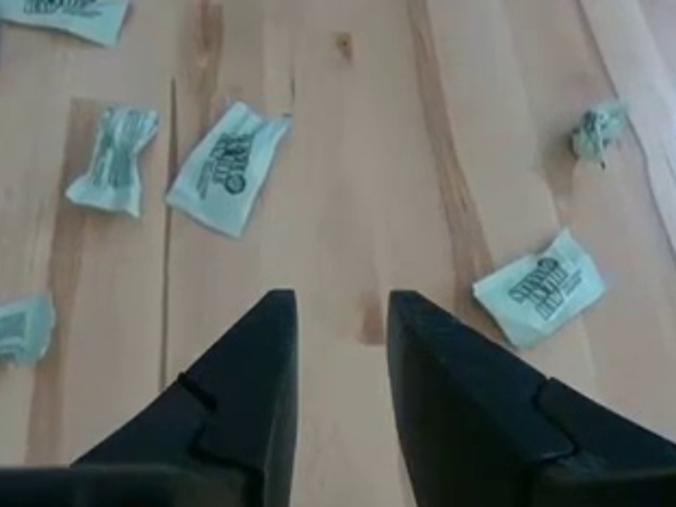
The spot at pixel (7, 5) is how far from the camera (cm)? 30.6cm
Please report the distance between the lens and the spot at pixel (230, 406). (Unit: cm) 7.0cm
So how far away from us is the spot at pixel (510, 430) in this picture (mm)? 67mm
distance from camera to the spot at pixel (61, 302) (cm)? 25.8cm
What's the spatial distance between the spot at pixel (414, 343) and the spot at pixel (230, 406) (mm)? 30mm
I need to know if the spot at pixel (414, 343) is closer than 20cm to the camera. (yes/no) yes
